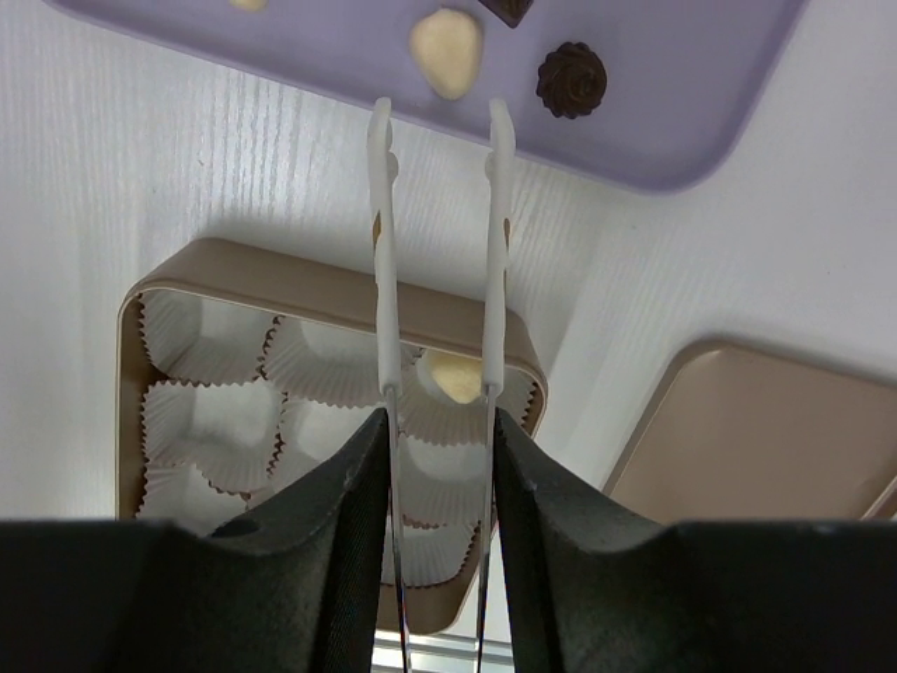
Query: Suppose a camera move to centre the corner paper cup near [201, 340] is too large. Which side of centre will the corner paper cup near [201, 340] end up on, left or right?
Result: right
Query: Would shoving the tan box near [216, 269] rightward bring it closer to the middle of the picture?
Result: yes
